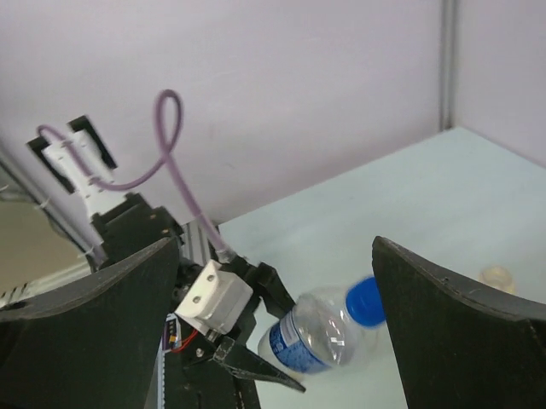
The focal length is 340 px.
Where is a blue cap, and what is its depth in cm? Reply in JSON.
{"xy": [365, 302], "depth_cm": 21.2}
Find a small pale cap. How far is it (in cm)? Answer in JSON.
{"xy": [496, 277], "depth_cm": 31.8}
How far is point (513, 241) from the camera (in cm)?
58.5
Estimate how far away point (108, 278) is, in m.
0.097
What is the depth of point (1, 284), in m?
0.895
